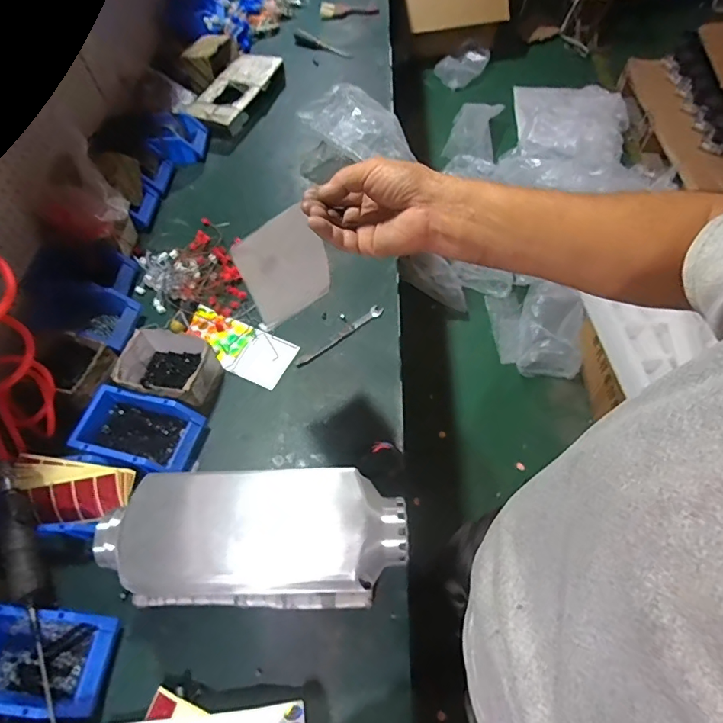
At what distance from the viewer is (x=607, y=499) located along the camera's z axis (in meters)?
0.246

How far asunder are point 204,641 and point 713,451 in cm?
69.0

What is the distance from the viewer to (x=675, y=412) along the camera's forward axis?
0.237 m

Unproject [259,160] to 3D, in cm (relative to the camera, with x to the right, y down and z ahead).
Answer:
(-27.0, -53.2, 124.1)

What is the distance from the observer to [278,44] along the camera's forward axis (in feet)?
5.176

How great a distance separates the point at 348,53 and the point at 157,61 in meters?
0.597

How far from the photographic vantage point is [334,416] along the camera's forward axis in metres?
0.835

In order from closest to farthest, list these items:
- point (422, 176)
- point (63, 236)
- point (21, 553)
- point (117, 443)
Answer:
point (422, 176) < point (21, 553) < point (117, 443) < point (63, 236)

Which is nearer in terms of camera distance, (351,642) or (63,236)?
(351,642)

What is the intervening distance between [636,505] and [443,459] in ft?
4.345

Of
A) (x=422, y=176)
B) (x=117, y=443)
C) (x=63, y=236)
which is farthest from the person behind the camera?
(x=63, y=236)

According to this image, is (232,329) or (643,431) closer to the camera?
(643,431)

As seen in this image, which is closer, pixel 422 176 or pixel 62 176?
pixel 422 176

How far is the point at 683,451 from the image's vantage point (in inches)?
8.66

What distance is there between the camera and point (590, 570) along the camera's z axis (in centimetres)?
24.4

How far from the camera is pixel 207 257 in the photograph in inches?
40.18

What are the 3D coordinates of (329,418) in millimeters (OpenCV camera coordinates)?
(-58, 101, 833)

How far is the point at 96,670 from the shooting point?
0.628 m

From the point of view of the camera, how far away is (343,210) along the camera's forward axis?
48.7cm

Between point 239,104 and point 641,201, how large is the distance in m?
1.259

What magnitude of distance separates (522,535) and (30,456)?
745 millimetres

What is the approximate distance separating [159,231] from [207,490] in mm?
767

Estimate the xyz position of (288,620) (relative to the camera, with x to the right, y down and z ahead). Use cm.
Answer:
(-10.3, 36.6, 66.2)
